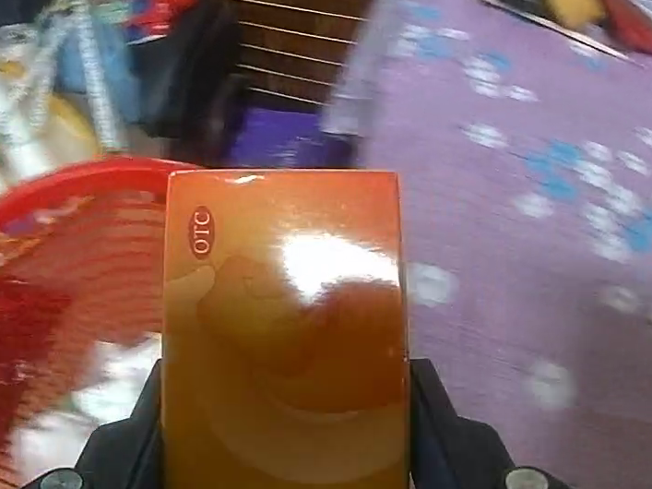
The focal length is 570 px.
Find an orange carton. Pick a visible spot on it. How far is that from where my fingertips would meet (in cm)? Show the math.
Where the fingertips would meet: pixel (294, 375), depth ≈ 13.1 cm
Orange carton: pixel (286, 308), depth ≈ 10.3 cm
Forward = object depth - fingertip depth = 10.3 - 13.1 = -2.8 cm
Right of the fingertips ≈ -0.1 cm
Down from the fingertips ≈ -2.0 cm
Distance = √(forward² + right² + down²) = √((-2.8)² + (-0.1)² + (-2.0)²) = 3.4 cm
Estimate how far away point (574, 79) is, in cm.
42.7
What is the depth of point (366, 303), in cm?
10.4
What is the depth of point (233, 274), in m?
0.104
